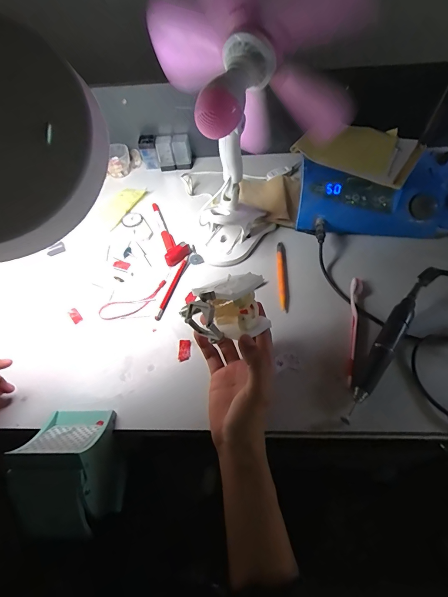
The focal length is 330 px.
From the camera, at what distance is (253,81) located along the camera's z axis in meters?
0.383

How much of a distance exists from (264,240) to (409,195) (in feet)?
0.755

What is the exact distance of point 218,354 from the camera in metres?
0.396

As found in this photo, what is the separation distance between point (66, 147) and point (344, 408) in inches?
17.16

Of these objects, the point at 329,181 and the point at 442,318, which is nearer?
the point at 442,318

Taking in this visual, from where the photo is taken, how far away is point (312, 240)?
546mm

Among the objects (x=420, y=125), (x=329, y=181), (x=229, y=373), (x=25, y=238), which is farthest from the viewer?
(x=420, y=125)

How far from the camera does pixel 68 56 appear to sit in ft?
1.286

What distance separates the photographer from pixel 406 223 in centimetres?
51.1

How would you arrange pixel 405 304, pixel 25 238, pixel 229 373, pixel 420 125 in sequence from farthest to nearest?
pixel 420 125
pixel 405 304
pixel 229 373
pixel 25 238

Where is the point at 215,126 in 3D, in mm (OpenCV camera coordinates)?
(-10, -193, 365)

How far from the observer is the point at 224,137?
39.3cm

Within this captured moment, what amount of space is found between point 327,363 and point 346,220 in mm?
239

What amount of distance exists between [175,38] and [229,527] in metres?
0.599

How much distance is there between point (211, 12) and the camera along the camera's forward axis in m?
0.453

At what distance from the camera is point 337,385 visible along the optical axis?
0.397 m

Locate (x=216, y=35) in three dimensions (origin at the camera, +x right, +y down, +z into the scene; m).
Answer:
(-0.011, -0.396, 0.489)

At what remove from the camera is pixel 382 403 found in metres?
0.374

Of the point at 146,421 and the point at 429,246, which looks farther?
the point at 429,246

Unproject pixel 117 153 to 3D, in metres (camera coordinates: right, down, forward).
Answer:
(-0.207, -0.281, 0.633)

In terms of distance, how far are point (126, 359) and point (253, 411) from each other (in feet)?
0.665

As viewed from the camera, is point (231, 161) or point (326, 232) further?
point (326, 232)

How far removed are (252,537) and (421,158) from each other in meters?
0.569
